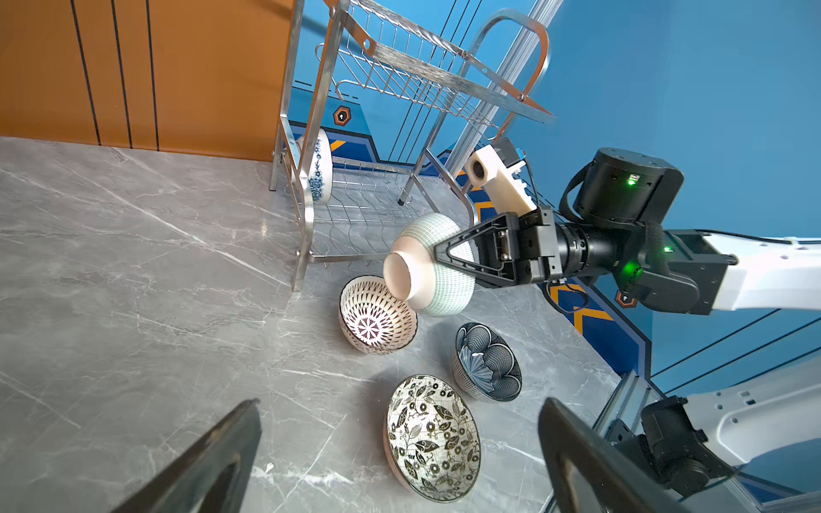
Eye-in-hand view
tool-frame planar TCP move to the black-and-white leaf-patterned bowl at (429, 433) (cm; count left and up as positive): [-3.4, -25.7]
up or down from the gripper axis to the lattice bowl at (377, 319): down
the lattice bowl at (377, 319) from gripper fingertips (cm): 34.1
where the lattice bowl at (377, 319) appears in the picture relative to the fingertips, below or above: above
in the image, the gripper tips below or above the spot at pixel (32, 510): above
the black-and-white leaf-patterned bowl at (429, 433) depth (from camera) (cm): 35.3
